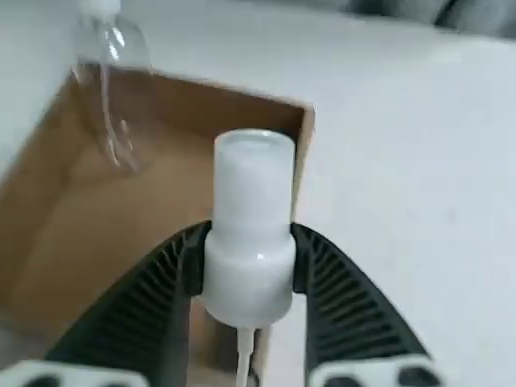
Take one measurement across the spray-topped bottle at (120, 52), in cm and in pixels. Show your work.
True span ≈ 3.8 cm
Edge pixels: (77, 56), (146, 51)
Apparent span = sqrt((146 - 77)^2 + (56 - 51)^2) = 69 px
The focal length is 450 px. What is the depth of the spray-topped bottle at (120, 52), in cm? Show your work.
Depth = focal length * true span / apparent span = 450 * 3.8 / 69 = 24.8 cm
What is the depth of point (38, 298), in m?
0.260
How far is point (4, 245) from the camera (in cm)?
25.7
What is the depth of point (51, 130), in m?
0.290
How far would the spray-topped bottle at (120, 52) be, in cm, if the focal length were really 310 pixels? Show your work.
Depth = focal length * true span / apparent span = 310 * 3.8 / 69 = 17.1 cm
